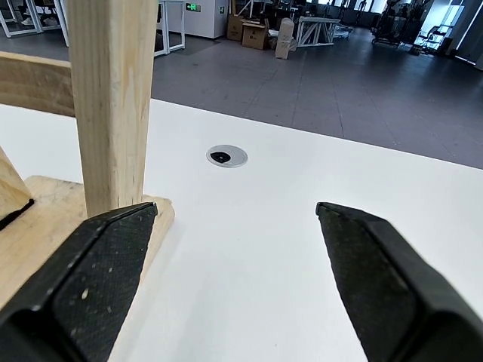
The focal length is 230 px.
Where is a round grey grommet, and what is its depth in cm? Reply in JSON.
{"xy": [226, 157], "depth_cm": 32.3}
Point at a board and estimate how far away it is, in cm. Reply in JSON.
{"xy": [46, 226], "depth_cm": 18.0}
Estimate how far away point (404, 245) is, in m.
0.060
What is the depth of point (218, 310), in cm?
17.3
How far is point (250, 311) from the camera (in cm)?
17.4
